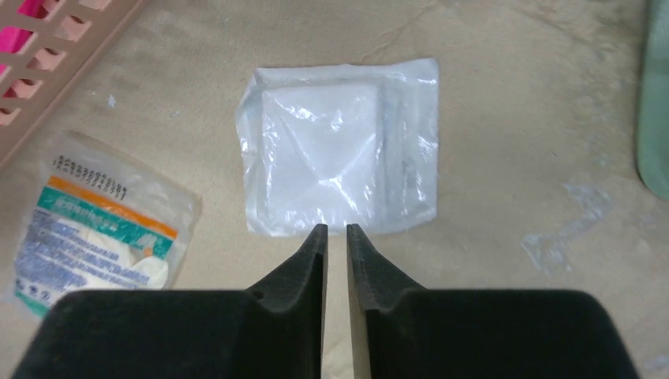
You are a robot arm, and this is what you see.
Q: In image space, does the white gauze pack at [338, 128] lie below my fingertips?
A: no
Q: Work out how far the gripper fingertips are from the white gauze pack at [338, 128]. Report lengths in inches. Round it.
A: 2 inches
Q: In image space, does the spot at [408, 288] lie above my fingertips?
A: no
